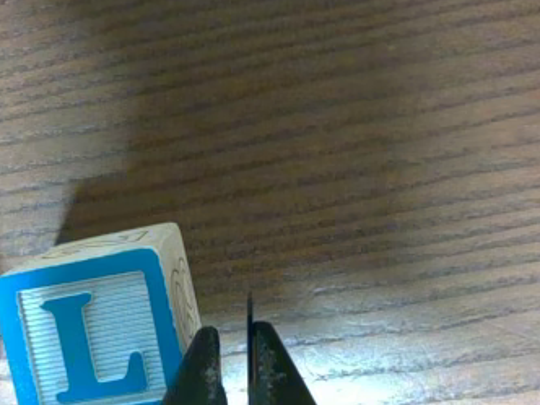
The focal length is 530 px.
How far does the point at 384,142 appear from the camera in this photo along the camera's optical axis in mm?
117

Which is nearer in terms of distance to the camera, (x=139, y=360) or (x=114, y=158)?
(x=139, y=360)

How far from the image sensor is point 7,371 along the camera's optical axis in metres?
0.117

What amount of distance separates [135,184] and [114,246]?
24 millimetres

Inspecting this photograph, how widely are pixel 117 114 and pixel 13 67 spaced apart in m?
0.025

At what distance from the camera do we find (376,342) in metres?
0.121

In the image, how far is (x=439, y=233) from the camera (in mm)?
119

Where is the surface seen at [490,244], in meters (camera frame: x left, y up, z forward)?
(-0.048, -0.009, 0.120)

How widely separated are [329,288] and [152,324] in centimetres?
4.6

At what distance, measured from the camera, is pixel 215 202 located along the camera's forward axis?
0.116 m

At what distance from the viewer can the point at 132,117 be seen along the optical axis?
113 millimetres

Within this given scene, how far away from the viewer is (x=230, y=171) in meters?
0.115

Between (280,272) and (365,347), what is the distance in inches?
1.00

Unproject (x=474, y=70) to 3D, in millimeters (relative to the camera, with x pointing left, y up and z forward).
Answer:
(-44, 28, 116)

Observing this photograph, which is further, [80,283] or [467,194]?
[467,194]

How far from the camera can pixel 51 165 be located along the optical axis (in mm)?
113

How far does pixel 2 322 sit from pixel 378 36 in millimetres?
93

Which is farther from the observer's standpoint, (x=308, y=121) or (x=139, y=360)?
(x=308, y=121)

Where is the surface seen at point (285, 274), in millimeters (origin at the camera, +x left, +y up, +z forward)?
(-3, -16, 118)

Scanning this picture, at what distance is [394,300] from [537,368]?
3.5 centimetres

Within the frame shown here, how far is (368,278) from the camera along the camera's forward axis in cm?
11.9
